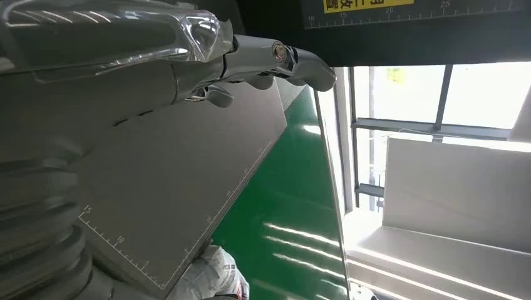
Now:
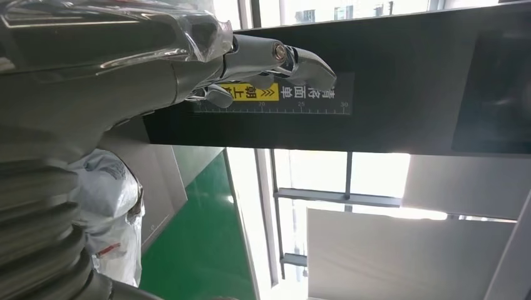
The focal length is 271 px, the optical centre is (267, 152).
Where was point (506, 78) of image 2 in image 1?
out of view
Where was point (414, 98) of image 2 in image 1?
out of view
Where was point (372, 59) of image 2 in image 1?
out of view
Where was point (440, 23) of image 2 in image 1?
out of view
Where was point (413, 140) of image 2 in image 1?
out of view
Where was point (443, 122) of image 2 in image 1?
out of view
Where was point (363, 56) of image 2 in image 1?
out of view
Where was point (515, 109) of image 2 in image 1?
out of view
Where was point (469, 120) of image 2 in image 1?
out of view
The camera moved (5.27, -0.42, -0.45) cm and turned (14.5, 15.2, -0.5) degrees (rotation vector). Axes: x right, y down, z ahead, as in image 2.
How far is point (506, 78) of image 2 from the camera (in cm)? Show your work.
In image 1: out of view, so can't triangulate
Depth by eye: about 25.0 cm
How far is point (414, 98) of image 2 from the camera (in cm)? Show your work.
In image 1: out of view, so can't triangulate
Depth by eye: about 28.4 cm
